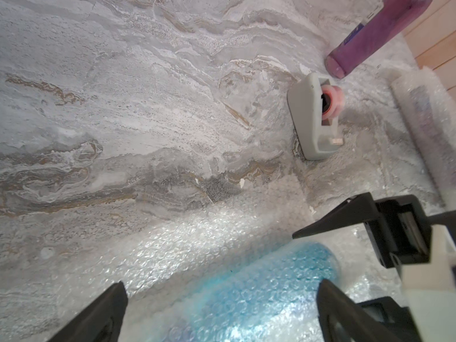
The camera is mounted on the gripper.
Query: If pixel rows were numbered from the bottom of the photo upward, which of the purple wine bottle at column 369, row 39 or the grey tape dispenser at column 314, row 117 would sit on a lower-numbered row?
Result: The grey tape dispenser.
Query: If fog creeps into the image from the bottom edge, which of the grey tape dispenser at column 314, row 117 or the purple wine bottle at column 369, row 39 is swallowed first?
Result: The grey tape dispenser.
